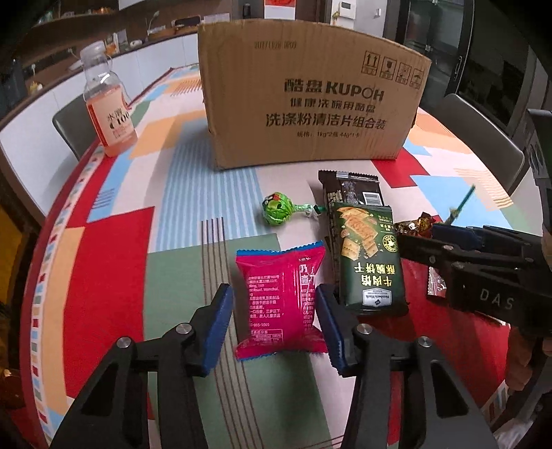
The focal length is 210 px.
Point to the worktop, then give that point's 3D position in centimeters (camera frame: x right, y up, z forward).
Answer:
[114,263], at (-14.1, -2.5, 14.8)

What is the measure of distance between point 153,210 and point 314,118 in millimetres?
178

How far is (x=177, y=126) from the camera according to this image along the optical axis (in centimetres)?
28.8

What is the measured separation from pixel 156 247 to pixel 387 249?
178 mm

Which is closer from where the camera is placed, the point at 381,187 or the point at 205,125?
the point at 381,187

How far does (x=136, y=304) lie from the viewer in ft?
0.43

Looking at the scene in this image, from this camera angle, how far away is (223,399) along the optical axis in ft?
0.32

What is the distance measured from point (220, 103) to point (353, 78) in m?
0.12

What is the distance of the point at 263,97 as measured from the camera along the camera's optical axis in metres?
0.15

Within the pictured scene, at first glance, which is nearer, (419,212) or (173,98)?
(419,212)

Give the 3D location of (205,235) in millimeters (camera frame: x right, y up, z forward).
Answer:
(-56, -1, 168)

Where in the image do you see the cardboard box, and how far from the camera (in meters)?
(311,104), 0.164 meters

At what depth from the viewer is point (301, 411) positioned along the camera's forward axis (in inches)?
3.74

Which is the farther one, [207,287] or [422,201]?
[422,201]

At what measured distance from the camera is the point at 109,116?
0.656 feet

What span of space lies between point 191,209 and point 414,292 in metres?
0.21

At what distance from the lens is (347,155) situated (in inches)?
8.77

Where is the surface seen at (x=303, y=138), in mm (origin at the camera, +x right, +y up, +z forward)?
(30, 96, 195)

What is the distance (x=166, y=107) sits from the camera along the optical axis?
0.35 metres
